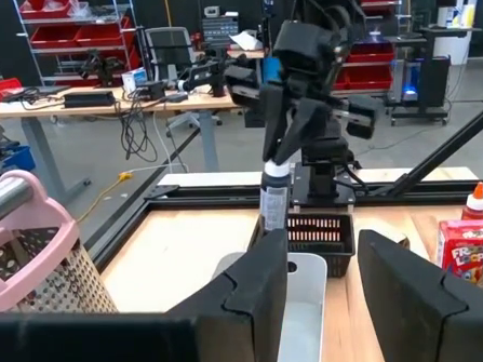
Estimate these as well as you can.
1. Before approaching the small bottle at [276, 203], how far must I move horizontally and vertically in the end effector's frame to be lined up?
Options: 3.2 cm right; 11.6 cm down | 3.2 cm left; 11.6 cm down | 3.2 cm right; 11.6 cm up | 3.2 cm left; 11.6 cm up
3.2 cm left; 11.6 cm down
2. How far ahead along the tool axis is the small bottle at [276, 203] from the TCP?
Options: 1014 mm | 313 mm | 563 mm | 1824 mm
313 mm
